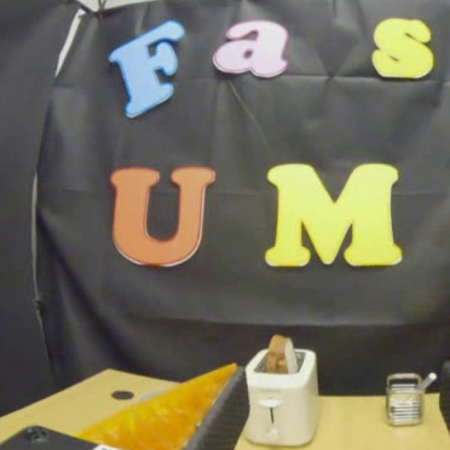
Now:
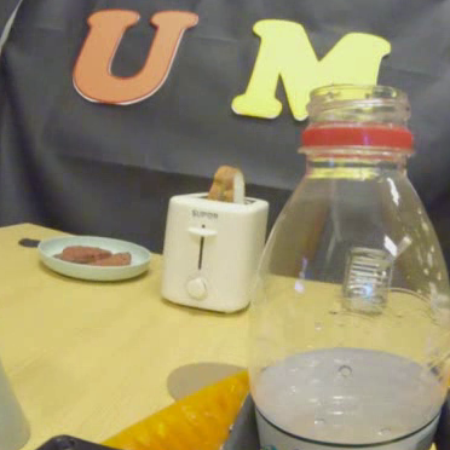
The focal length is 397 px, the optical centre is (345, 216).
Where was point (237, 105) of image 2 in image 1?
[270, 258]
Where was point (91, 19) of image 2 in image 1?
[113, 179]
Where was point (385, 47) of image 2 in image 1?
[392, 174]
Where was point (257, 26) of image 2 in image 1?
[270, 173]
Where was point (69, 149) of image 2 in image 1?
[130, 304]
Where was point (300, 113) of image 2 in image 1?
[327, 257]
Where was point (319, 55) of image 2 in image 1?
[334, 195]
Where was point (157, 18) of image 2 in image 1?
[176, 176]
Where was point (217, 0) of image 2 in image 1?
[226, 149]
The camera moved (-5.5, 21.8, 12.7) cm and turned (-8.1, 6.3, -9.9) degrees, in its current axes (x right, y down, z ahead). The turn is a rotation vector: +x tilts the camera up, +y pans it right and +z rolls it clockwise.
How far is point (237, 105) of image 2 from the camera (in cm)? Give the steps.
Same point in image 1: (270, 258)
Lens distortion: too large to triangulate
Depth ≈ 84.6 cm
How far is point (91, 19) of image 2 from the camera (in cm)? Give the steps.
Same point in image 1: (113, 179)
Lens distortion: too large to triangulate
Depth ≈ 79.0 cm
